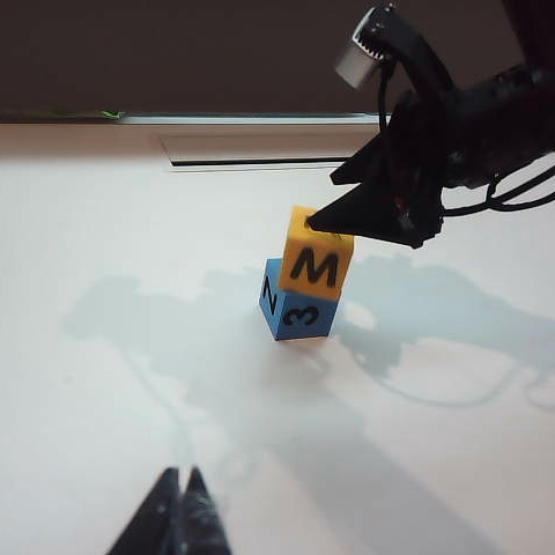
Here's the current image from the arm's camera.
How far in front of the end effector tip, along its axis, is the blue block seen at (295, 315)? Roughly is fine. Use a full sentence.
The fingertips would draw level with the blue block seen at (295, 315) after a forward move of 30 cm.
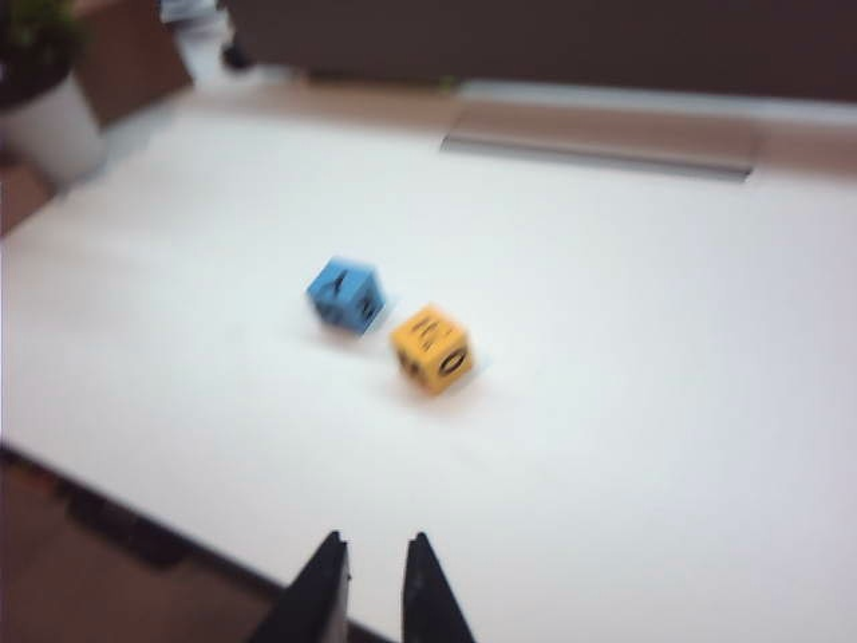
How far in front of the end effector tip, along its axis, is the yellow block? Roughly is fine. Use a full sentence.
The fingertips would draw level with the yellow block after a forward move of 37 cm.
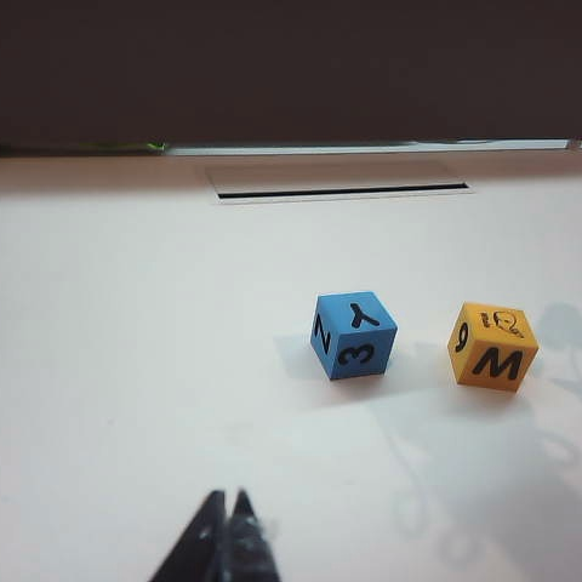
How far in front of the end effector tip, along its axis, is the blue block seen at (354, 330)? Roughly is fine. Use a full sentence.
The fingertips would draw level with the blue block seen at (354, 330) after a forward move of 29 cm.
